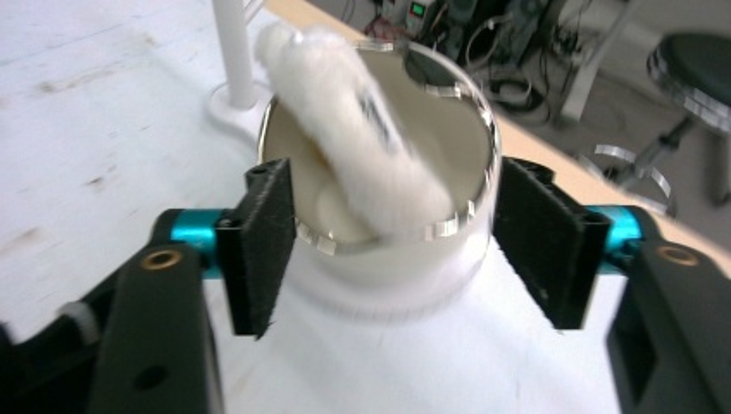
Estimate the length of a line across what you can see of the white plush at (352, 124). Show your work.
True span ≈ 2.8 cm
Opposite edges: (320, 146), (385, 104)
Apparent span = √((385 - 320)² + (146 - 104)²) = 77 px
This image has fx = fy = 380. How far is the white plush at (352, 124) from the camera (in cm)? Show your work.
Depth = focal length · true span / apparent span = 380 · 2.8 / 77 = 13.8 cm
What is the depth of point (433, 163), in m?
0.210
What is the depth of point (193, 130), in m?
0.304
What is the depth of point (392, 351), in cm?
22.2
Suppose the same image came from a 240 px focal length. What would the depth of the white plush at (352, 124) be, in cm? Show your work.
Depth = focal length · true span / apparent span = 240 · 2.8 / 77 = 8.7 cm
